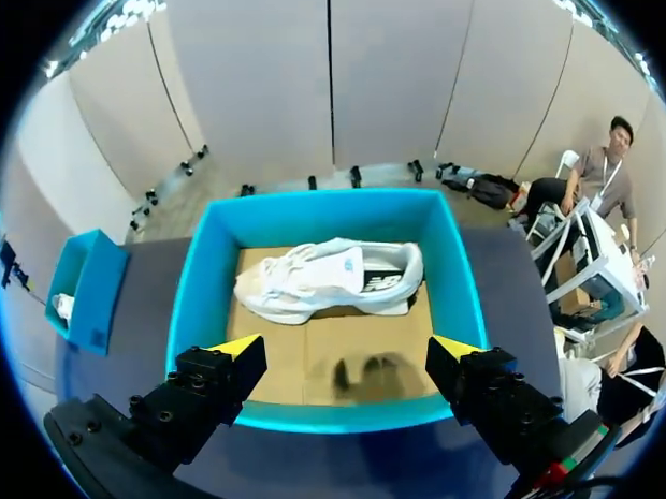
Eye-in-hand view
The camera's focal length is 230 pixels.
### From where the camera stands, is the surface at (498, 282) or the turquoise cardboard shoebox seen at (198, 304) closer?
That would be the turquoise cardboard shoebox seen at (198, 304).

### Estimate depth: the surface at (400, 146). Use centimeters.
That's 144.5 centimeters.

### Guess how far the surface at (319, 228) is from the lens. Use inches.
Maybe 15.2 inches.

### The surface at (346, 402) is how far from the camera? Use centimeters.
About 28.3 centimeters.

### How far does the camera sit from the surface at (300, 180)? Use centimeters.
Approximately 157.8 centimeters.

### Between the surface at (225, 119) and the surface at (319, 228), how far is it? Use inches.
I get 45.9 inches.

